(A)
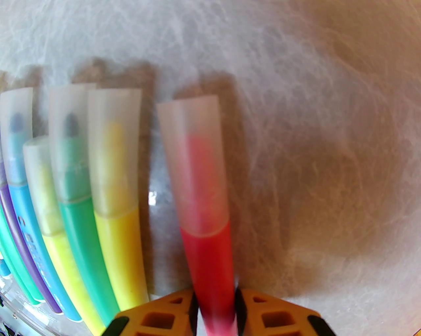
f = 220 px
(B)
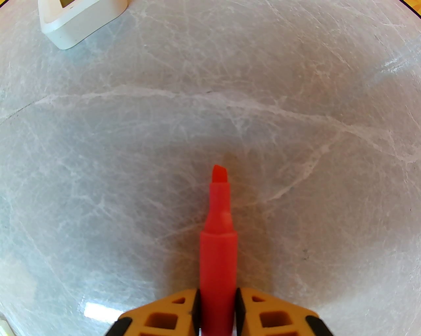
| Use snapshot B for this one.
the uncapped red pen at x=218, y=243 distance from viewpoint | 8.0cm |
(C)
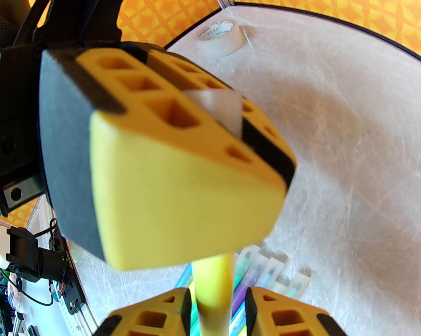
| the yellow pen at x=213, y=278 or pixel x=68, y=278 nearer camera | the yellow pen at x=213, y=278 |
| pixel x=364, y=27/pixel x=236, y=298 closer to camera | pixel x=236, y=298 |
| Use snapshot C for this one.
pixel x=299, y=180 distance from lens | 22.9cm |
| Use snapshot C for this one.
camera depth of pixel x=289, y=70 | 29.4cm |
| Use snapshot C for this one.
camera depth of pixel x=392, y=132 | 19.4cm |
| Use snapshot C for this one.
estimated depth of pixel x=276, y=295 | 7.7cm |
